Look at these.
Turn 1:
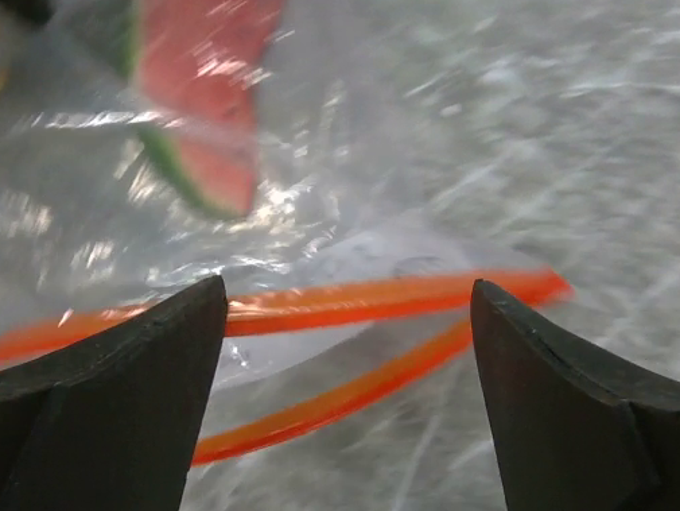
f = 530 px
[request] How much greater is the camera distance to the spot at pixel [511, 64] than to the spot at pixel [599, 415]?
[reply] 20.8 centimeters.
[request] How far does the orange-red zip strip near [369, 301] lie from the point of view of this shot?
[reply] 24.5 centimeters.
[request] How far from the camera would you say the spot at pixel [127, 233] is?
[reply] 24.5 centimeters.
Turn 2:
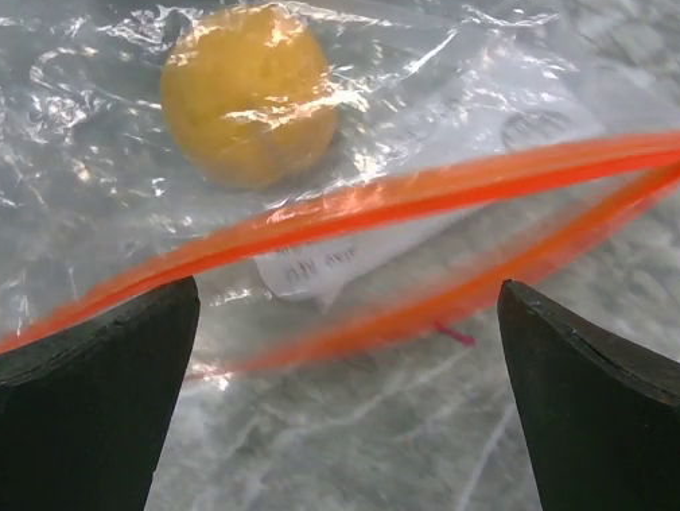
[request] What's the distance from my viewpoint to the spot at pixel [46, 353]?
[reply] 9.5 centimeters.
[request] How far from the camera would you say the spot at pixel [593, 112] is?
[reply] 21.0 centimeters.
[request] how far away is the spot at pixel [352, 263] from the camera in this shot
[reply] 20.6 centimeters.
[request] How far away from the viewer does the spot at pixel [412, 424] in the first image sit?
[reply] 24.7 centimeters.
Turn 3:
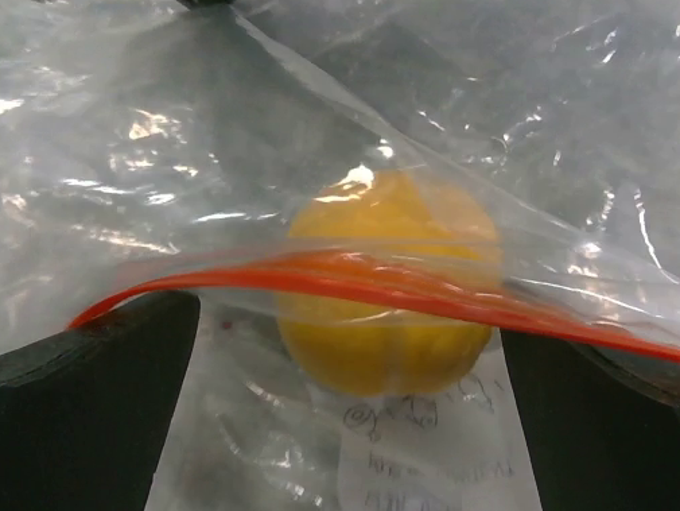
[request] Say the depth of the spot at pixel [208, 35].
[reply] 17.8 centimeters.
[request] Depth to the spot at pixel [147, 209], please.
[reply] 17.5 centimeters.
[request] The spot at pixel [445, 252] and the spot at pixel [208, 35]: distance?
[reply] 11.0 centimeters.
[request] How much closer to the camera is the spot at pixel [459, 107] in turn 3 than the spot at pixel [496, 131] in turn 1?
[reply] 9.8 centimeters.
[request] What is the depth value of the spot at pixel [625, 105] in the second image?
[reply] 21.0 centimeters.
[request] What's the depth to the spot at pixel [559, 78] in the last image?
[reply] 17.2 centimeters.
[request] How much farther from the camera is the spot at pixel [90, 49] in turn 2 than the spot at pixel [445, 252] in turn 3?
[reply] 7.5 centimeters.
